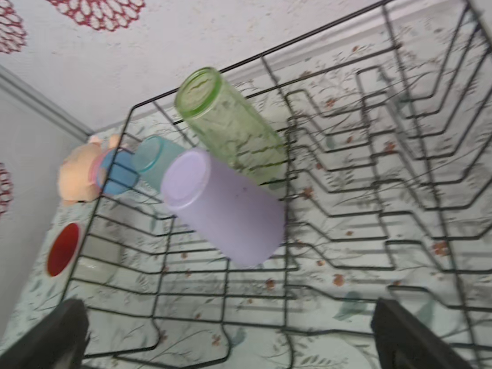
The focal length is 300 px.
Input: If someone looks at this photo as it is, which side, right or left, should they search for the light-blue cup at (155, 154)? Answer in JSON.
Output: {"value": "left"}
Input: Going by the picture, should the light-blue cup be shifted left or right to make it less off-centre? Answer in JSON.
Output: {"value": "right"}
